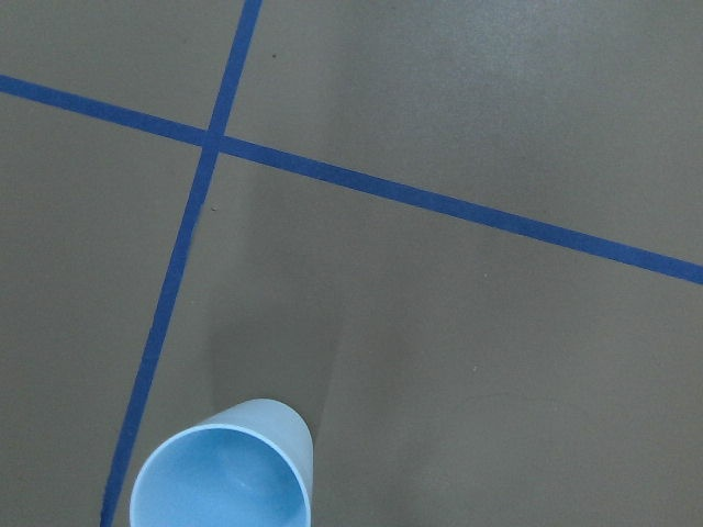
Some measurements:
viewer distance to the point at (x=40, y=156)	30.1 cm
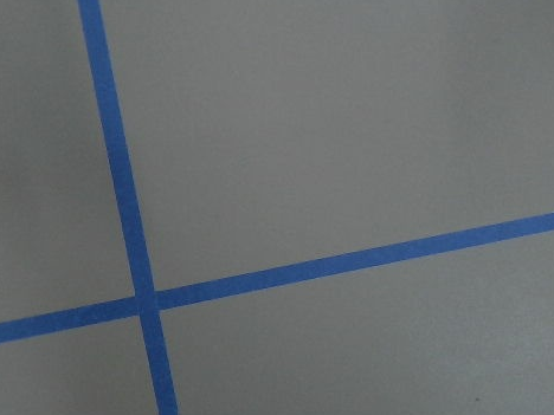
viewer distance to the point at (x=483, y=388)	30.9 cm
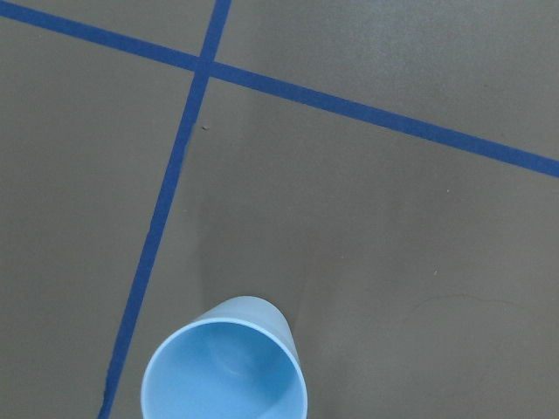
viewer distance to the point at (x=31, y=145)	27.0 cm
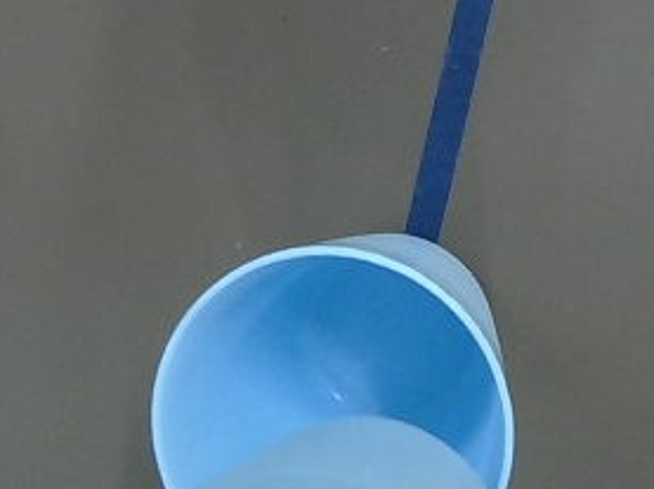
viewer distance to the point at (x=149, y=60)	31.5 cm
